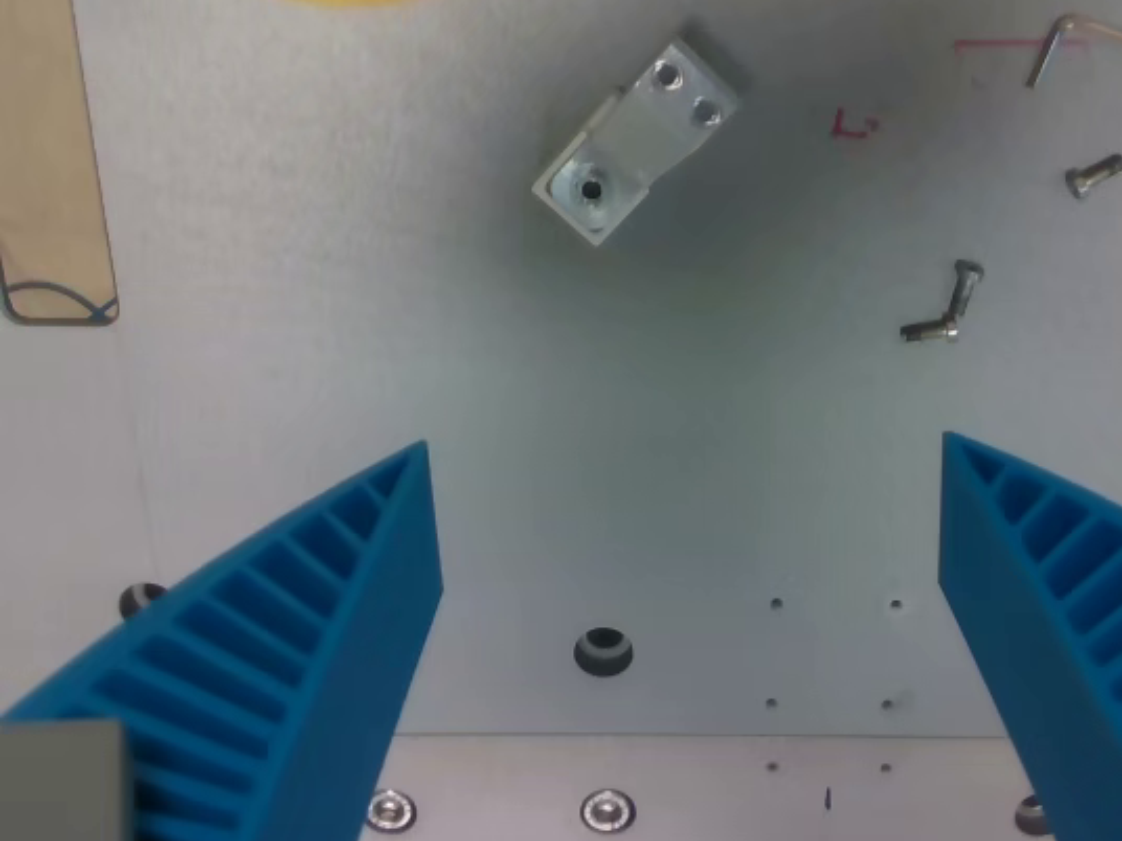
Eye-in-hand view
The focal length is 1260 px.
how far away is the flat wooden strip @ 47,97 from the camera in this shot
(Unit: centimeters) 26 centimeters
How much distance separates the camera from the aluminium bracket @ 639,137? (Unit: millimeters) 253 millimeters
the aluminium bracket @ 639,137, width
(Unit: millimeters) 18 millimeters
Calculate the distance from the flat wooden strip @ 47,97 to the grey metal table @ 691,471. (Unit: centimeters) 16 centimeters
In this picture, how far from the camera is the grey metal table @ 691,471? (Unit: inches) 12 inches
